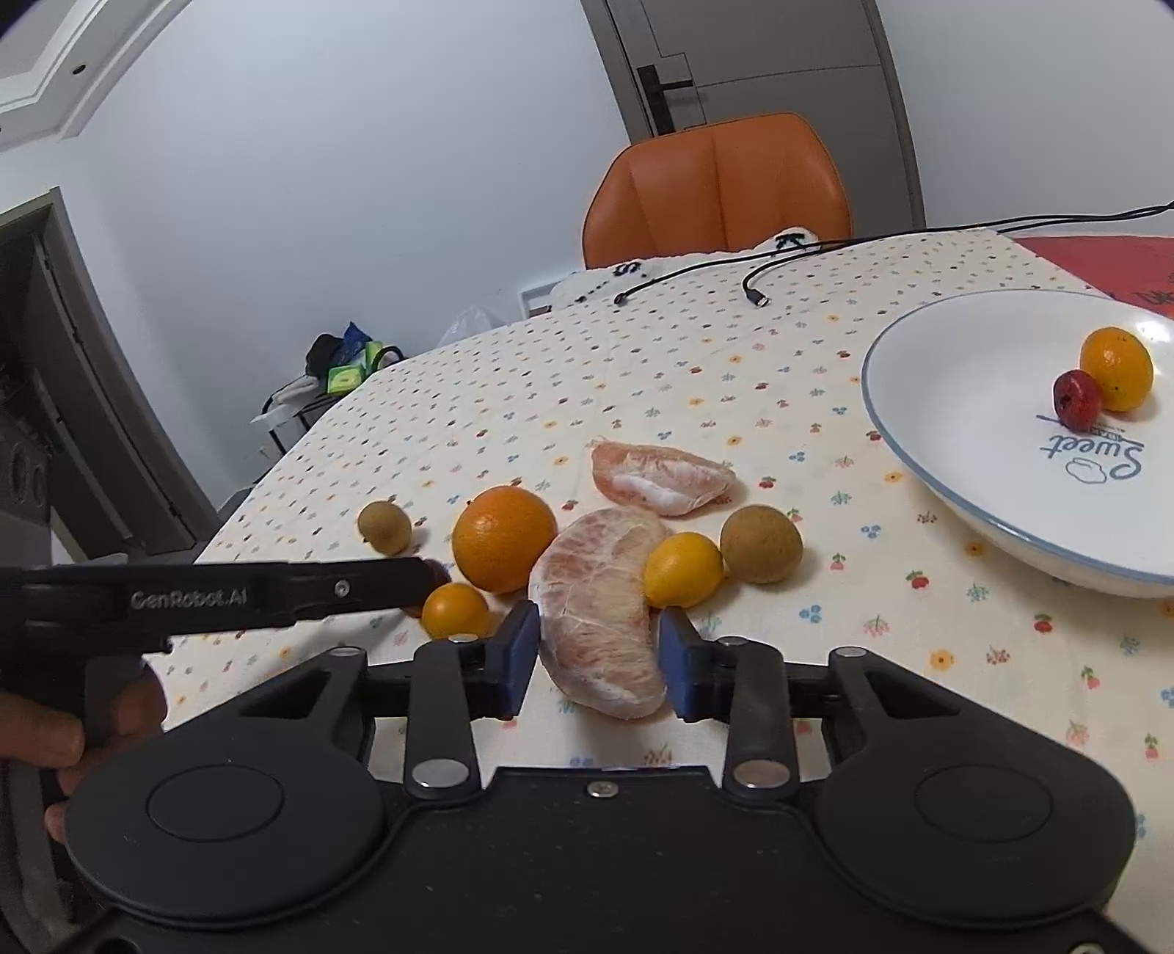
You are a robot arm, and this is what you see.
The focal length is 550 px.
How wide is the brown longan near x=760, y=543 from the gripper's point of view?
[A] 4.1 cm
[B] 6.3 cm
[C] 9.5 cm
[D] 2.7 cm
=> D
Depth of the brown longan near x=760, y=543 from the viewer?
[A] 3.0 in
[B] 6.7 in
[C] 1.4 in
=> B
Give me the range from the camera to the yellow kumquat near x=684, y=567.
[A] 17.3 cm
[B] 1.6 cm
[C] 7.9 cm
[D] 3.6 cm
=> A
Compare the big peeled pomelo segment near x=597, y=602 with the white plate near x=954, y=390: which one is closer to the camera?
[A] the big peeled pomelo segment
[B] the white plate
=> A
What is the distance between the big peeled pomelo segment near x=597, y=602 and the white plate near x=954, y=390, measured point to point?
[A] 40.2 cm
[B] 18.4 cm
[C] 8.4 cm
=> B
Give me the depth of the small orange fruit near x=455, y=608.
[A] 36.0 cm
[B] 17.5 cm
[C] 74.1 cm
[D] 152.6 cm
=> B
